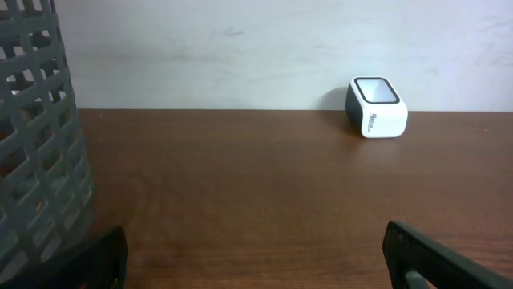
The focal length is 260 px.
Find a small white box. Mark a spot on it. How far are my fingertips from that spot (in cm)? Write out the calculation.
Where the fingertips would meet: at (255, 237), depth ≈ 9.5 cm
Small white box: at (377, 109), depth ≈ 48.6 cm
Ahead = object depth - fingertip depth = 48.6 - 9.5 = 39.1 cm
Right of the fingertips ≈ 22.4 cm
Down from the fingertips ≈ -10.0 cm
Distance = √(ahead² + right² + down²) = √(39.1² + 22.4² + (-10.0)²) = 46.2 cm
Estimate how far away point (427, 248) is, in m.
0.07
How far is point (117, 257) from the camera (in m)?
0.09
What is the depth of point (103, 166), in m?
0.41
